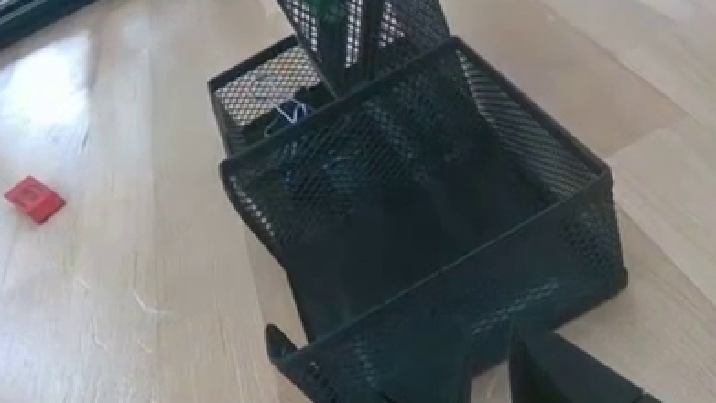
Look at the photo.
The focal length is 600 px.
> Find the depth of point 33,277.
34 centimetres
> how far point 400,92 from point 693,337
15 centimetres
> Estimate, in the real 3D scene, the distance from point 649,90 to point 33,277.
32 centimetres
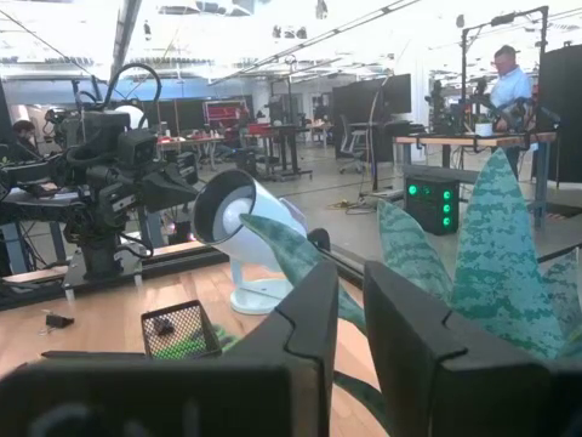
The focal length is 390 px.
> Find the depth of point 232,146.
513 centimetres
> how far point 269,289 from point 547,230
363 centimetres
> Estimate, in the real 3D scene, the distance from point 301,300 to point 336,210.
422 centimetres
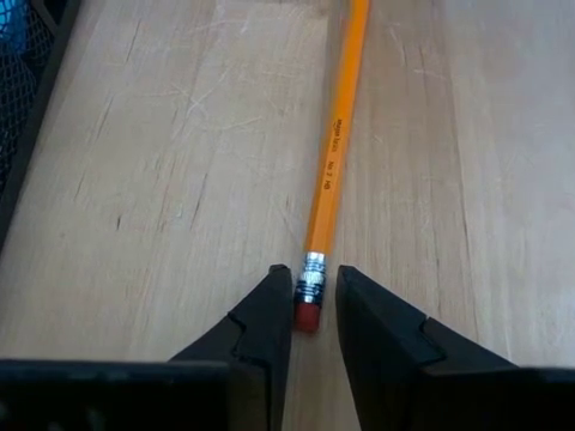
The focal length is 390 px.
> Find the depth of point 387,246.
10 centimetres
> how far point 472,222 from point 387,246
3 centimetres
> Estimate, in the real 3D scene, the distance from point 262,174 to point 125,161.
4 centimetres
